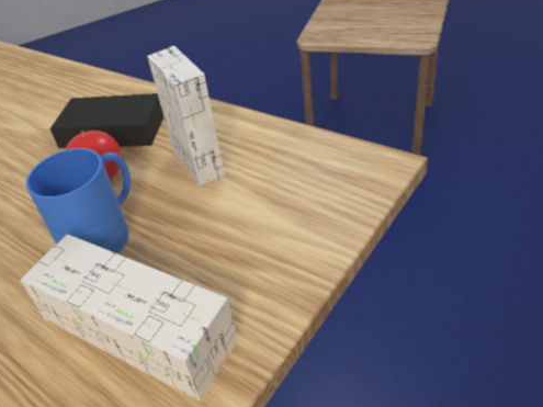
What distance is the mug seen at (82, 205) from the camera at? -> Approx. 560 millimetres.
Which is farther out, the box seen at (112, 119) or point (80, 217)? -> The box seen at (112, 119).
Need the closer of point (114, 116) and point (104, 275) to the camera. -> Point (104, 275).
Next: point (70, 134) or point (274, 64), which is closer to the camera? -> Point (70, 134).
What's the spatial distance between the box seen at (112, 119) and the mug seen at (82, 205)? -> Approx. 264 millimetres.
